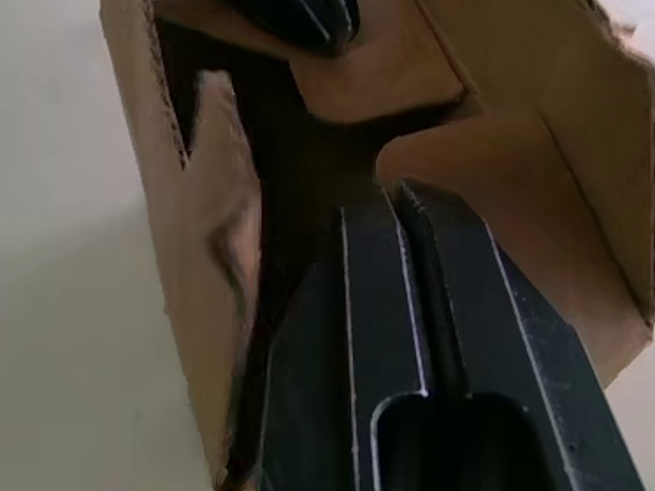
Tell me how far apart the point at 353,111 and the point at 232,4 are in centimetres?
3.7

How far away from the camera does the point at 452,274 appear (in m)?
0.072

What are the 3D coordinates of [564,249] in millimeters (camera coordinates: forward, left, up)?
(104, -36, -1)

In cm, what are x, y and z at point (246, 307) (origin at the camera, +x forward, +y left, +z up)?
(7.3, 0.8, -0.6)

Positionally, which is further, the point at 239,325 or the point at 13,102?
the point at 13,102

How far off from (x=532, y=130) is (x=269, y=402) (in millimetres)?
72

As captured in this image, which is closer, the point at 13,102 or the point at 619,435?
the point at 619,435

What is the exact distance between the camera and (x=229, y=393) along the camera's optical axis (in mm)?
78

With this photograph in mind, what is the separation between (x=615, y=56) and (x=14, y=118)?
172 mm

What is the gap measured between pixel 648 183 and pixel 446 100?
0.047 m

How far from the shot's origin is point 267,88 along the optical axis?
0.132 m

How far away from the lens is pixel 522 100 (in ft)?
0.383

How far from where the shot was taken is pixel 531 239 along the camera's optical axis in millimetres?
104

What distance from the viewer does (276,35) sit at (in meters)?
0.139

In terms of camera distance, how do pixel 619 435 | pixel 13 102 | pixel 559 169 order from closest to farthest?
pixel 619 435
pixel 559 169
pixel 13 102

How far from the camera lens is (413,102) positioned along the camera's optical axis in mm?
132

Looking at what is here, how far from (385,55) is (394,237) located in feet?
0.226

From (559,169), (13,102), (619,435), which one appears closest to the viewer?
(619,435)

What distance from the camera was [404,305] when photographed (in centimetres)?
6.7

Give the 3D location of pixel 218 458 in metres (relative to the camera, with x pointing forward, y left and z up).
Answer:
(0.084, 0.013, -0.025)

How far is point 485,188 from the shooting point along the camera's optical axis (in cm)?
10.8

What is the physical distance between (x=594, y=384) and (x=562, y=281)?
42 mm

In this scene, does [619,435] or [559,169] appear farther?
[559,169]
